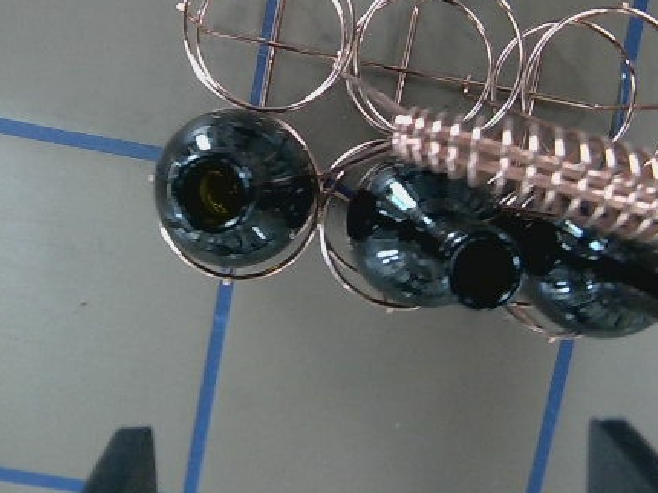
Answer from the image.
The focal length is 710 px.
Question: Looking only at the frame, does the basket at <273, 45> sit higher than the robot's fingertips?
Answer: yes

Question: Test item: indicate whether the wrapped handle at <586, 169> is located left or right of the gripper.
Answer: right

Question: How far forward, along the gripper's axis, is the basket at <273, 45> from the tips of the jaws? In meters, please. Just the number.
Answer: 0.317

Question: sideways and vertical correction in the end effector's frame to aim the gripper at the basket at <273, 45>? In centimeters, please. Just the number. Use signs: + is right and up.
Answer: -4.0, 11.6

